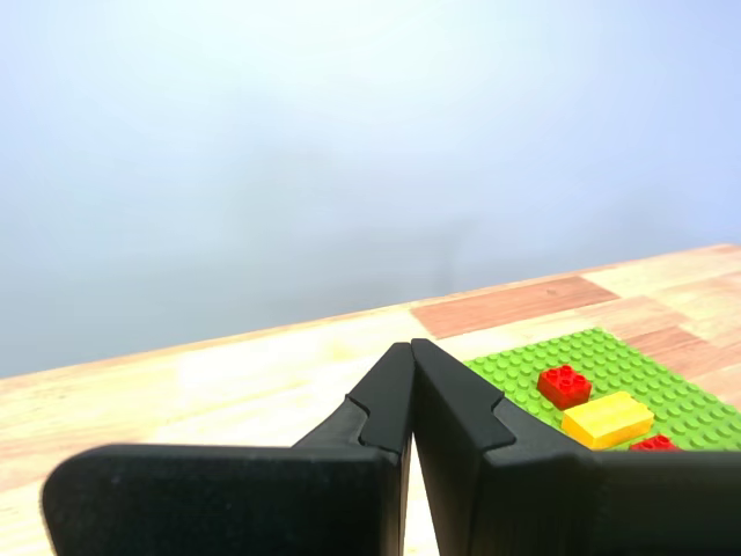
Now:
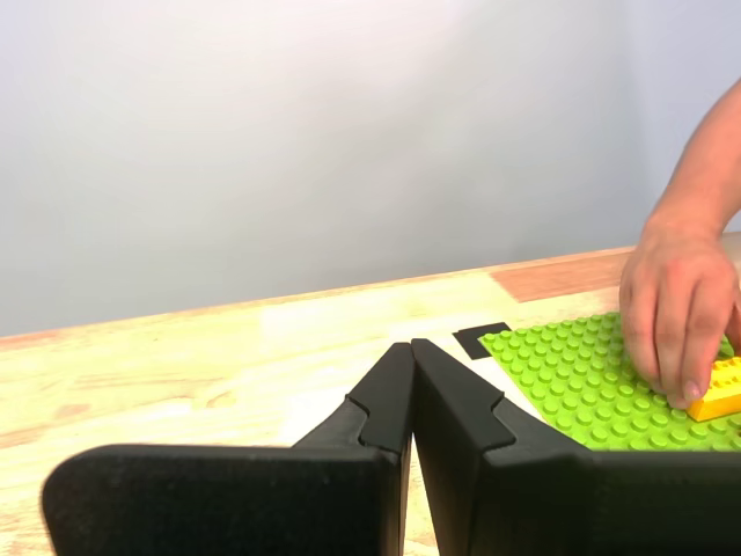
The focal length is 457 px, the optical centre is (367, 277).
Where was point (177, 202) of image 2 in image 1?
[87, 232]
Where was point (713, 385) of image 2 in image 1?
[601, 419]
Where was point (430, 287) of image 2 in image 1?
[353, 326]
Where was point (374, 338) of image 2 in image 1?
[297, 385]
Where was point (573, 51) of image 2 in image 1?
[484, 90]
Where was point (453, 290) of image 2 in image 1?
[375, 328]
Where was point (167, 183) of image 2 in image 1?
[75, 213]
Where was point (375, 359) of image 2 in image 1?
[299, 407]
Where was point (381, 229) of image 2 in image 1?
[306, 257]
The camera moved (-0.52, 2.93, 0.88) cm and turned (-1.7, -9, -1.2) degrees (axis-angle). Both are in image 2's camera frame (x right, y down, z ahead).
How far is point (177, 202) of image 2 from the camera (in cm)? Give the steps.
Match in image 1: (87, 232)
Lens distortion: small
Without the rotation = (87, 232) rotated by (1.7, 9, 1.2) degrees = (178, 218)
Parallax in y = 218 − 202 = 16 px
Pixels from centre = 218 − 277 = -59 px
Depth = (focal length × move down − pixels from centre × move ahead) / parallax = (457 × 2.93 − (-59) × 0.88) / 16 = (1339.01 − (-51.92)) / 16 = 1390.93 / 16 = 86.9 cm
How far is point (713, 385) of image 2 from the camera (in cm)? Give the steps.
Match in image 1: (601, 419)
Lens distortion: small
Without the rotation = (601, 419) rotated by (1.7, 9, 1.2) degrees = (694, 424)
Parallax in y = 424 − 385 = 39 px
Pixels from centre = 424 − 277 = 147 px
Depth = (focal length × move down − pixels from centre × move ahead) / parallax = (457 × 2.93 − 147 × 0.88) / 39 = (1339.01 − 129.36) / 39 = 1209.65 / 39 = 31.0 cm
